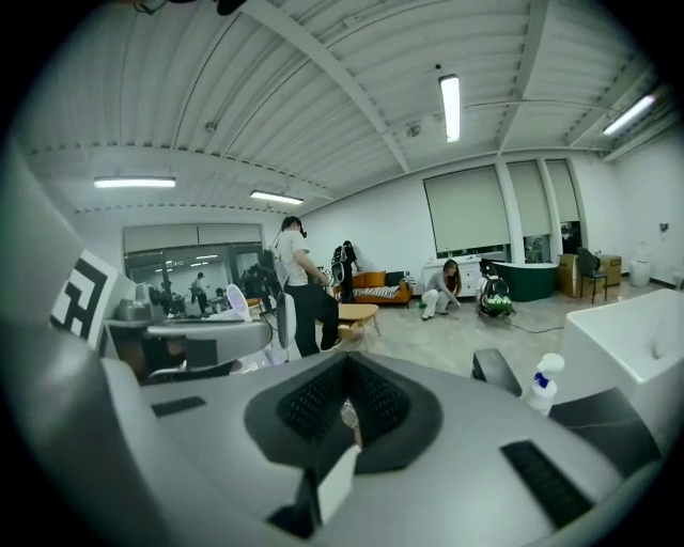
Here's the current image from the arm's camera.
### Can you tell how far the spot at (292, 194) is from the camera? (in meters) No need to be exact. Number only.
3.77

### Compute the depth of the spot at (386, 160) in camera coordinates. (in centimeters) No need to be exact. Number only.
280

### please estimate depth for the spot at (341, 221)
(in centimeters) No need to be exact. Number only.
428

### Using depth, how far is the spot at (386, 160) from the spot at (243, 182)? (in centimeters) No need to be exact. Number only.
290

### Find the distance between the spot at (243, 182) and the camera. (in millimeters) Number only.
2660

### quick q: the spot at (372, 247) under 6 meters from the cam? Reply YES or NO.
YES

